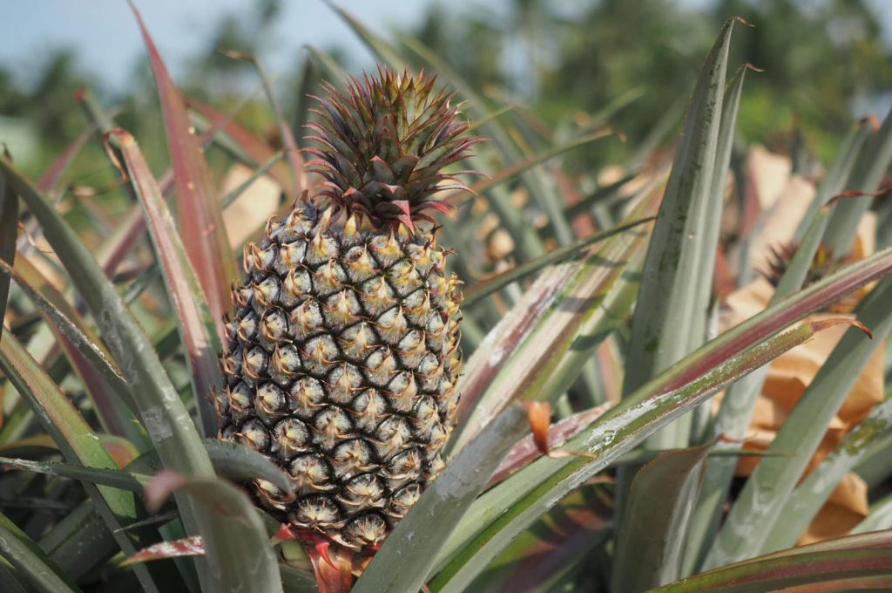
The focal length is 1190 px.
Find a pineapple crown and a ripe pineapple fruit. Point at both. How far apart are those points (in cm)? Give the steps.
Pineapple crown: at (388, 148), depth ≈ 62.6 cm
Ripe pineapple fruit: at (354, 319), depth ≈ 62.4 cm
Offset in the image plane ≈ 9.1 cm
Depth offset = 62.6 - 62.4 = 0.2 cm
Total distance = sqrt(offset in the image plane^2 + depth offset^2) = sqrt(9.1^2 + 0.2^2) = 9.1 cm
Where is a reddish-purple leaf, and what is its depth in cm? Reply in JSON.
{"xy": [177, 282], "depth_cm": 70.4}
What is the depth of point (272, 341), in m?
0.63
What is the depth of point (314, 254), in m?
0.63
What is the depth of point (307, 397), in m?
0.63
